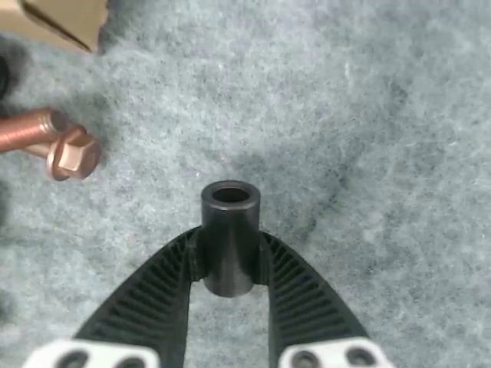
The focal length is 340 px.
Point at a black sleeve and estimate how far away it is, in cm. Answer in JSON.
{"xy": [231, 231], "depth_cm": 10.7}
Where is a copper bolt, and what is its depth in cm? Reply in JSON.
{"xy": [57, 146], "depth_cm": 11.1}
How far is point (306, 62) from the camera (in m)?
0.129
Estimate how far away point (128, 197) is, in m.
0.131
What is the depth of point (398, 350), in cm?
14.3
